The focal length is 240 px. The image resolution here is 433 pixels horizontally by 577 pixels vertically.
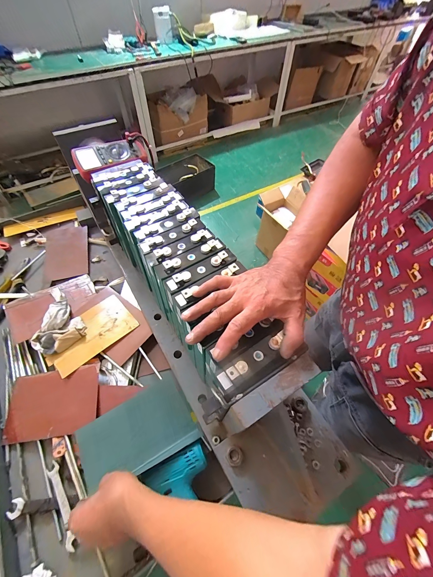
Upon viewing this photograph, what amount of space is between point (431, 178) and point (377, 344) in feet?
0.469

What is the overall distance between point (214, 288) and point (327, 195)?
21.4 cm

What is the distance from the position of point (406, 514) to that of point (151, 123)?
9.319ft

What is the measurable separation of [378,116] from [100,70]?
81.49 inches

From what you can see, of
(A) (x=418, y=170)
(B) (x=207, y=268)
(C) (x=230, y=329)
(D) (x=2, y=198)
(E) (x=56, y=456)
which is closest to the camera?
(A) (x=418, y=170)

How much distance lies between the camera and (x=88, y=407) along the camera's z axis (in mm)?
509

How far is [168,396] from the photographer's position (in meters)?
0.530

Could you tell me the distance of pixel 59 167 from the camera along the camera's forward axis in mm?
1951

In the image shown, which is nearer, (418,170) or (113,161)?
(418,170)

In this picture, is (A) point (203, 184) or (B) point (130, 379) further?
(A) point (203, 184)

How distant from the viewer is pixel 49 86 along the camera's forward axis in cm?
145.7

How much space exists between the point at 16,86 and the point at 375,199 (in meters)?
1.992

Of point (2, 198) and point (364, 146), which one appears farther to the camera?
point (2, 198)

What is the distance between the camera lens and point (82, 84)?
1.648 metres

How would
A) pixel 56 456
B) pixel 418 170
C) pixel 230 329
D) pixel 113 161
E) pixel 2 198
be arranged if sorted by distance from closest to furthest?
pixel 418 170
pixel 230 329
pixel 56 456
pixel 113 161
pixel 2 198

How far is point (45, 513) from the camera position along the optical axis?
46.0 centimetres

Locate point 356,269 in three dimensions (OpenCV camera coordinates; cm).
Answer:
(17.1, -2.4, 29.9)

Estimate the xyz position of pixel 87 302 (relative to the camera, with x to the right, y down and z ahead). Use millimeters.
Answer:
(-361, 37, 670)

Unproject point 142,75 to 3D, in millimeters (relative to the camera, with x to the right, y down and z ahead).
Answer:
(-619, -1770, 1935)

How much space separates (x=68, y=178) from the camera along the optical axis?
1.867m

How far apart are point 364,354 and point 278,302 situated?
0.114m

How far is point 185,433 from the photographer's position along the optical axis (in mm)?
489

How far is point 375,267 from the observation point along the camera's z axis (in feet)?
0.814
